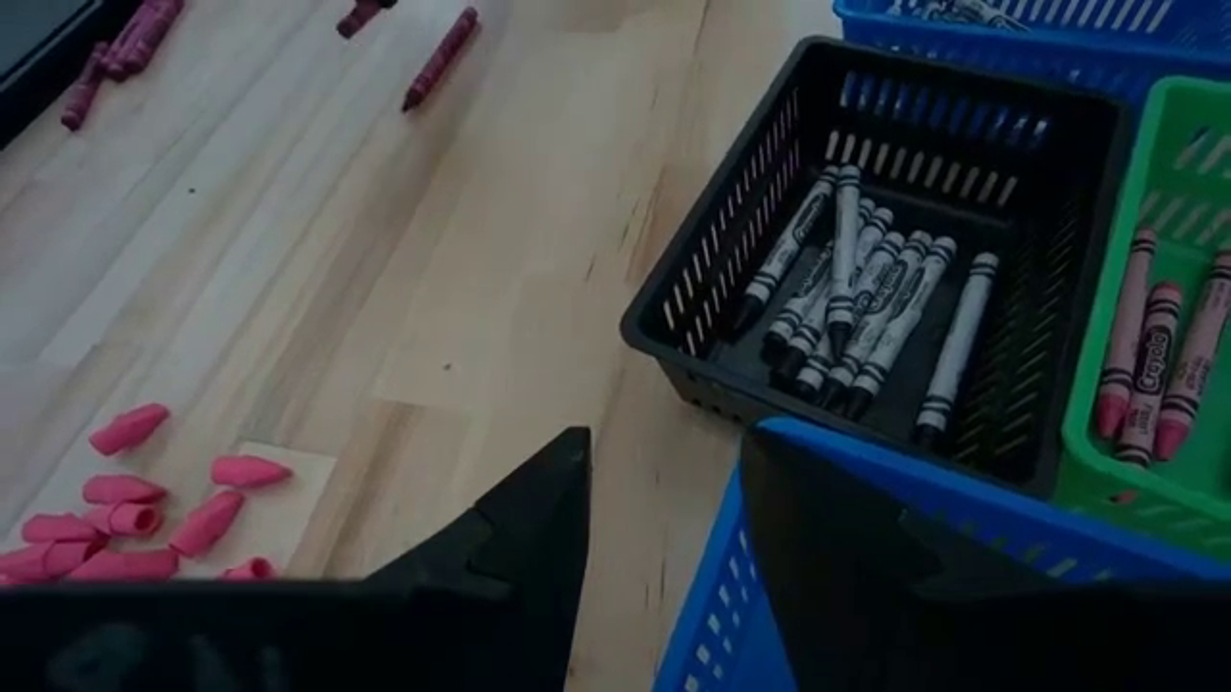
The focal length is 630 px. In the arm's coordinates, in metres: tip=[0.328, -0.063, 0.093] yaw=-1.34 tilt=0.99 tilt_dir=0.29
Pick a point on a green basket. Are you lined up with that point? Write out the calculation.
Green basket: at (1178, 183)
Spot straight below the gripper: (682, 604)
Gap right in the image ~ 0.181 m
Gap up in the image ~ 0.126 m
Image right, in the arm's axes = (cos(yaw), sin(yaw)) = (cos(-1.34), sin(-1.34)) = (0.229, -0.973)
Image up, in the arm's axes = (-sin(yaw), cos(yaw)) = (0.973, 0.229)
Move = gap right * image right + gap up * image up = 0.181 * (0.229, -0.973) + 0.126 * (0.973, 0.229) = (0.164, -0.147) m
Goal = tip + move = (0.328, -0.063) + (0.164, -0.147) = (0.492, -0.210) m
Length of the move = sqrt(0.164**2 + (-0.147)**2) = 0.220 m
Lined up (within 0.02 m)? 0.220 >= 0.02, so no
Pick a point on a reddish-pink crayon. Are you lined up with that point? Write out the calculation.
Reddish-pink crayon: at (1108, 404)
Spot straight below the gripper: (682, 604)
Gap right in the image ~ 0.137 m
Gap up in the image ~ 0.052 m
Image right, in the arm's axes = (cos(yaw), sin(yaw)) = (cos(-1.34), sin(-1.34)) = (0.229, -0.973)
Image up, in the arm's axes = (-sin(yaw), cos(yaw)) = (0.973, 0.229)
Move = gap right * image right + gap up * image up = 0.137 * (0.229, -0.973) + 0.052 * (0.973, 0.229) = (0.082, -0.121) m
Goal = tip + move = (0.328, -0.063) + (0.082, -0.121) = (0.410, -0.184) m
Length of the move = sqrt(0.082**2 + (-0.121)**2) = 0.146 m
Lined up (within 0.02 m)? 0.146 >= 0.02, so no
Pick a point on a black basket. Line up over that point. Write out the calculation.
Black basket: at (989, 152)
Spot straight below the gripper: (682, 604)
Gap right in the image ~ 0.124 m
Gap up in the image ~ 0.149 m
Image right, in the arm's axes = (cos(yaw), sin(yaw)) = (cos(-1.34), sin(-1.34)) = (0.229, -0.973)
Image up, in the arm's axes = (-sin(yaw), cos(yaw)) = (0.973, 0.229)
Move = gap right * image right + gap up * image up = 0.124 * (0.229, -0.973) + 0.149 * (0.973, 0.229) = (0.173, -0.087) m
Goal = tip + move = (0.328, -0.063) + (0.173, -0.087) = (0.501, -0.150) m
Length of the move = sqrt(0.173**2 + (-0.087)**2) = 0.194 m
Lined up before the move (within 0.02 m)? 0.194 >= 0.02, so no
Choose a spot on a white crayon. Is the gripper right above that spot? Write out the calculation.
White crayon: at (954, 352)
Spot straight below the gripper: (682, 604)
Gap right in the image ~ 0.095 m
Gap up in the image ~ 0.074 m
Image right, in the arm's axes = (cos(yaw), sin(yaw)) = (cos(-1.34), sin(-1.34)) = (0.229, -0.973)
Image up, in the arm's axes = (-sin(yaw), cos(yaw)) = (0.973, 0.229)
Move = gap right * image right + gap up * image up = 0.095 * (0.229, -0.973) + 0.074 * (0.973, 0.229) = (0.094, -0.075) m
Goal = tip + move = (0.328, -0.063) + (0.094, -0.075) = (0.422, -0.138) m
Length of the move = sqrt(0.094**2 + (-0.075)**2) = 0.120 m
Lined up (within 0.02 m)? 0.120 >= 0.02, so no
